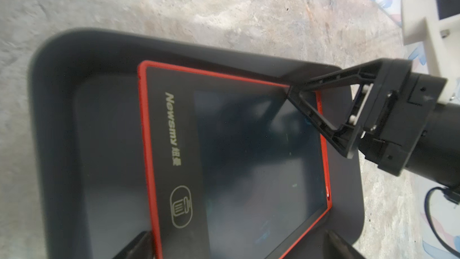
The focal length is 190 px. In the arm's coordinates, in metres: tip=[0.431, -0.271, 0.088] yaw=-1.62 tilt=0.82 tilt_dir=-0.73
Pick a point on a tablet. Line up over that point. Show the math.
Tablet: at (270, 193)
Spot straight below the gripper: (210, 219)
Offset right in the image ≈ 0.076 m
Offset up in the image ≈ 0.006 m
Image right, in the arm's axes = (cos(yaw), sin(yaw)) = (cos(-1.62), sin(-1.62)) = (-0.049, -0.999)
Image up, in the arm's axes = (-sin(yaw), cos(yaw)) = (0.999, -0.049)
Move = offset right × image right + offset up × image up = 0.076 × (-0.049, -0.999) + 0.006 × (0.999, -0.049) = (0.002, -0.076) m
Target = tip + move = (0.431, -0.271) + (0.002, -0.076) = (0.433, -0.347) m
Length of the move = √(0.002² + (-0.076)²) = 0.076 m
Lined up to begin with (within 0.02 m)? 0.076 ≥ 0.02, so no
